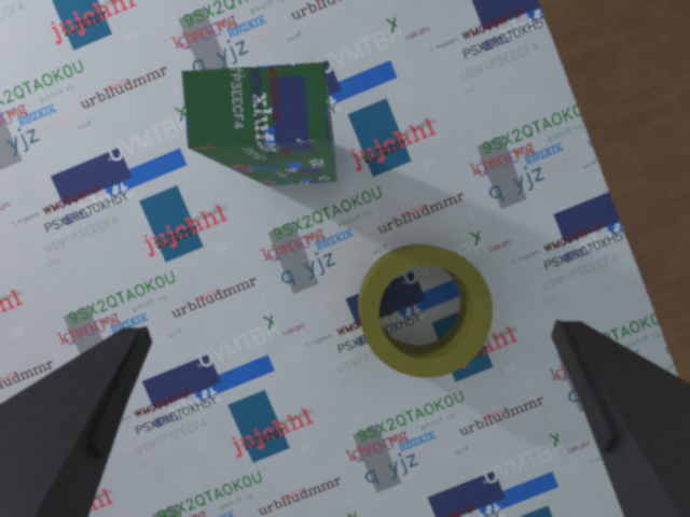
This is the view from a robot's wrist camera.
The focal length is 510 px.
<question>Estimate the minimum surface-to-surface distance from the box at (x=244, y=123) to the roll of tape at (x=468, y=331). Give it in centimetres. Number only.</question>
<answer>8</answer>
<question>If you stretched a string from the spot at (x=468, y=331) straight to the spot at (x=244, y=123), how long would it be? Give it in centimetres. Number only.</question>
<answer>27</answer>
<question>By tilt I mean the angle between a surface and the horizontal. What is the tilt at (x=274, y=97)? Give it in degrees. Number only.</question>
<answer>0</answer>
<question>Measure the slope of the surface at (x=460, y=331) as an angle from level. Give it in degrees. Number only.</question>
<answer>90</answer>
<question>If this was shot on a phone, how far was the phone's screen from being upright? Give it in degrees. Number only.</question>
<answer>86</answer>
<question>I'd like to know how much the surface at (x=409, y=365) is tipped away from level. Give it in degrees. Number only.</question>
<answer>0</answer>
